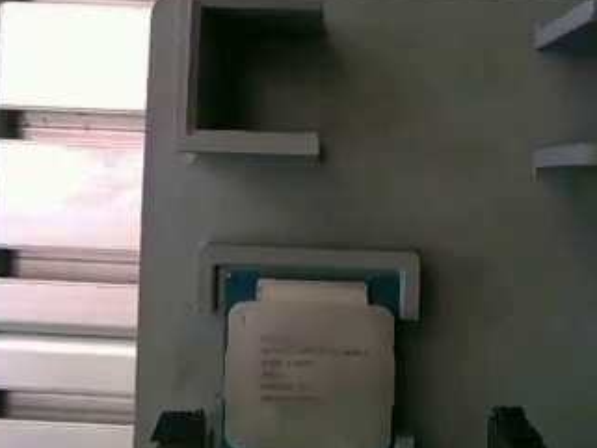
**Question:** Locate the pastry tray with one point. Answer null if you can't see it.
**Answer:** null

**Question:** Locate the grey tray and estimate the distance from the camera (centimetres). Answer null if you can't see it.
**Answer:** (491,119), 20.3 cm

